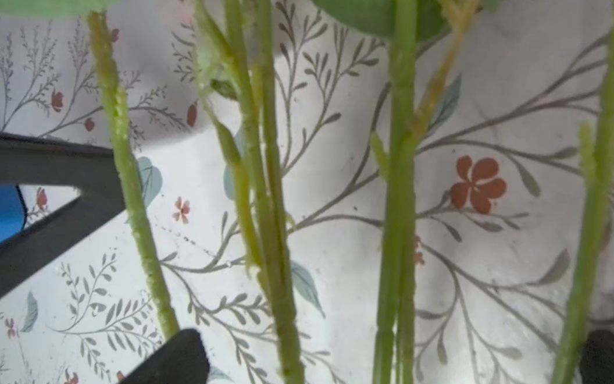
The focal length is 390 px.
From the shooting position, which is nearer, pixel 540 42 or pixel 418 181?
pixel 540 42

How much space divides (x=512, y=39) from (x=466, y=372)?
3.49 inches

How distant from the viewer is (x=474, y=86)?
0.098m

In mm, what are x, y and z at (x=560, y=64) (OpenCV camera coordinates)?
(63, -29, 83)

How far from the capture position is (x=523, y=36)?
0.287 feet

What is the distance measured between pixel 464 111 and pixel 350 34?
44 millimetres

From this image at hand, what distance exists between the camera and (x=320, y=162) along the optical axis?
0.440 ft

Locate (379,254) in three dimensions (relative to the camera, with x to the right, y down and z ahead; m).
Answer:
(0.024, 0.018, 0.125)

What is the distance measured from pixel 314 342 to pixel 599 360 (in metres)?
0.090

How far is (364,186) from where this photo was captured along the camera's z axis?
125mm

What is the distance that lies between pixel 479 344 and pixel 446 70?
0.238ft

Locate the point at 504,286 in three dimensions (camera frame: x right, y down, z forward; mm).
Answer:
(54, 24, 102)

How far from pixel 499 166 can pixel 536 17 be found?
3.7 centimetres

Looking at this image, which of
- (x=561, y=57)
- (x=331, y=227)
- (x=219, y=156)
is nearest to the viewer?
(x=561, y=57)

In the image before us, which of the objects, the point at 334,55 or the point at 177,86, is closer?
the point at 334,55

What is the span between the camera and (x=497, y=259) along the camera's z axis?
10.2 centimetres

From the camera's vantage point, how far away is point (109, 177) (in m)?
0.135

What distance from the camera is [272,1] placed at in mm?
136

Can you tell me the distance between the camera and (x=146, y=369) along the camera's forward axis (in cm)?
9.3

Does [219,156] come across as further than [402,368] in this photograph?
Yes

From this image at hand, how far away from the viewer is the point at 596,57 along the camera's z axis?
7.8 cm

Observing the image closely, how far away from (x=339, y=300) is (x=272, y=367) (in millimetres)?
42

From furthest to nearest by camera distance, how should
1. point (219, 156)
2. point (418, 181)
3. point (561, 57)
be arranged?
1. point (219, 156)
2. point (418, 181)
3. point (561, 57)
